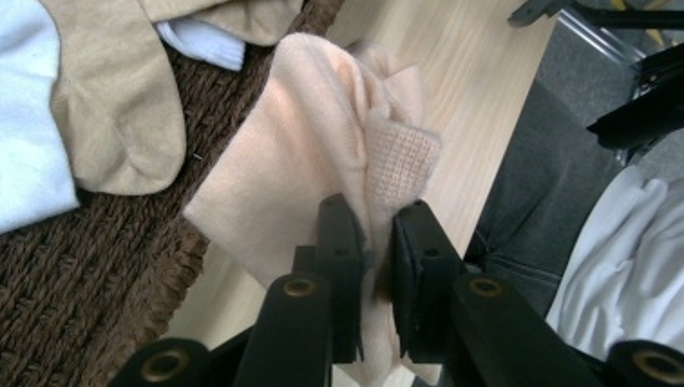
[INFO] foreground pick, the spot at pixel (491, 114) vs the spot at pixel (87, 275): the spot at pixel (87, 275)
[INFO] the spot at pixel (623, 91) rearward offset from the spot at pixel (254, 268): 115.0 centimeters
[INFO] the spot at pixel (247, 315) observed depth: 22.5 centimeters
[INFO] camera proximity the spot at pixel (409, 221) vs the spot at pixel (152, 62): the spot at pixel (409, 221)
[INFO] Distance (the spot at pixel (409, 221), the spot at pixel (491, 114)): 23.4 centimeters
